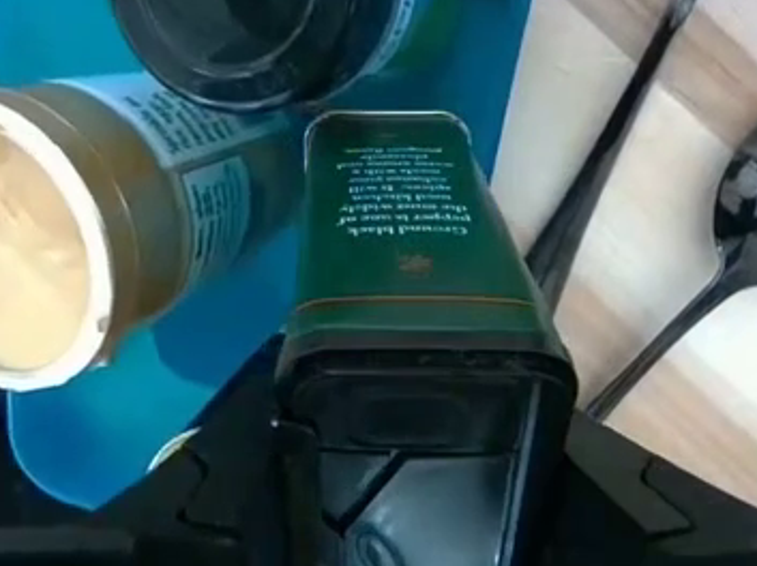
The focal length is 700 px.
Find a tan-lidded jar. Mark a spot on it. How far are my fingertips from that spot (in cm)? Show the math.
Where the fingertips would meet: at (398, 392), depth ≈ 10.9 cm
Tan-lidded jar: at (76, 194), depth ≈ 12.0 cm
Ahead = object depth - fingertip depth = 12.0 - 10.9 = 1.1 cm
Right of the fingertips ≈ -5.4 cm
Down from the fingertips ≈ -3.2 cm
Total distance = √(ahead² + right² + down²) = √(1.1² + (-5.4)² + (-3.2)²) = 6.4 cm
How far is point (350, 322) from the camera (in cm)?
7.5
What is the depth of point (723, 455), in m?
0.216
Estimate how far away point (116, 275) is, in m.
0.124
